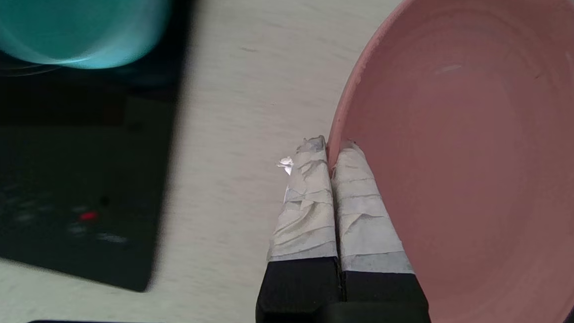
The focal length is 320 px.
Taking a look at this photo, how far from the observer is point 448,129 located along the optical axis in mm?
173

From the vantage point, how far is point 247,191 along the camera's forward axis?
26.2 cm

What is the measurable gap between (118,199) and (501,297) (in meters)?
0.273

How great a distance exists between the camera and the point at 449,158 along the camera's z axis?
0.175 meters

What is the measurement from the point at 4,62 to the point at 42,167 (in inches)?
3.31

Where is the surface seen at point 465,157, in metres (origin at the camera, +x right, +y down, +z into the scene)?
(0.099, -0.003, 0.177)

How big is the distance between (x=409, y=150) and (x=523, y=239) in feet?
0.317

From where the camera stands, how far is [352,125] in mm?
150

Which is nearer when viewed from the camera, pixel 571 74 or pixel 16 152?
pixel 571 74

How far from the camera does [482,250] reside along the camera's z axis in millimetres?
184

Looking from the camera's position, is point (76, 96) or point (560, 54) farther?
point (76, 96)

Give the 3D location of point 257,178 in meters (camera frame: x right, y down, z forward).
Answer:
(-0.023, 0.013, 0.262)

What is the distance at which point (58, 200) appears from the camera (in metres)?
0.263

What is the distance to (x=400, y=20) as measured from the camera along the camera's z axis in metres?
0.145

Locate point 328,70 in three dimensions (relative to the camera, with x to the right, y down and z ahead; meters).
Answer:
(0.034, -0.075, 0.269)

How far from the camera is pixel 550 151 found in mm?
189

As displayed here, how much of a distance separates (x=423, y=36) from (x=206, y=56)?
168 millimetres

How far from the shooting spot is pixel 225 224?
26.4cm

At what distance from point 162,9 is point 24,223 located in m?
0.203

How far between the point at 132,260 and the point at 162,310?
0.050 m

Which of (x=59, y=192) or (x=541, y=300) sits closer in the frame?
(x=541, y=300)
